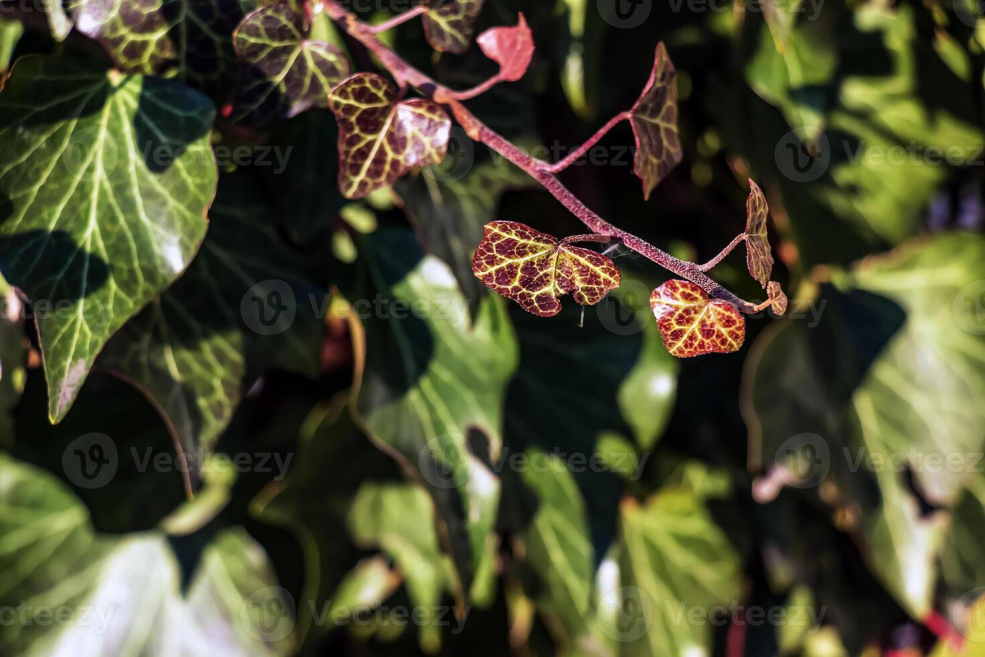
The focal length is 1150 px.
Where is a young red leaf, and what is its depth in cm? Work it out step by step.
Pixel: (657, 125)
Endpoints: (647, 198), (661, 42)
Apparent size = √((661 − 647)² + (198 − 42)²) = 157 px
Real size ≈ 2.6 cm
Depth = focal length × real size / apparent size = 1150 × 2.6 / 157 = 19.0 cm
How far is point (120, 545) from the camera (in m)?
0.262
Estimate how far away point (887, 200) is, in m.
0.272
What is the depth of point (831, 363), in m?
0.277
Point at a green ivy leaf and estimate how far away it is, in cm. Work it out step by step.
Pixel: (435, 385)
Endpoints: (393, 232), (484, 571)
Apparent size = √((484 − 393)² + (571 − 232)²) = 351 px
Real size ≈ 7.0 cm
Depth = focal length × real size / apparent size = 1150 × 7.0 / 351 = 22.9 cm
